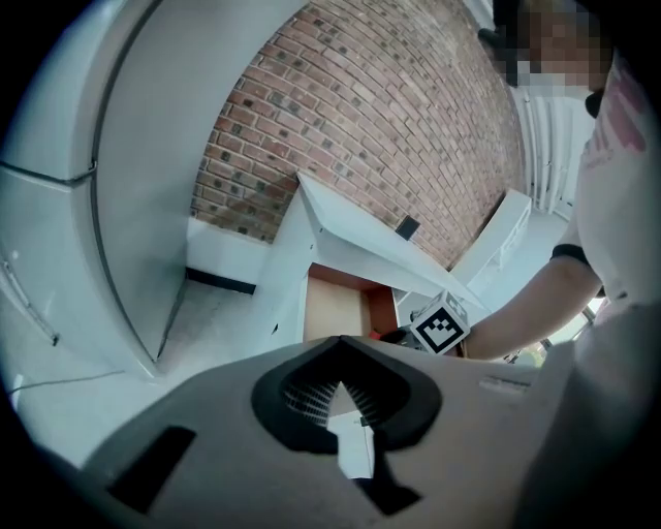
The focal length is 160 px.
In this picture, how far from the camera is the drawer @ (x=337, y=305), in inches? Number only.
17.5
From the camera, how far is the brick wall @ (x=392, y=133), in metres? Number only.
0.627
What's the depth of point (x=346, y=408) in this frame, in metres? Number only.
0.242
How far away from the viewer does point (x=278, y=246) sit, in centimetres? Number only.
55.2
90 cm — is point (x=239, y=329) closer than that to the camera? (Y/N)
Y
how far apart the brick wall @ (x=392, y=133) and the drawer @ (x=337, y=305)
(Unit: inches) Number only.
33.2
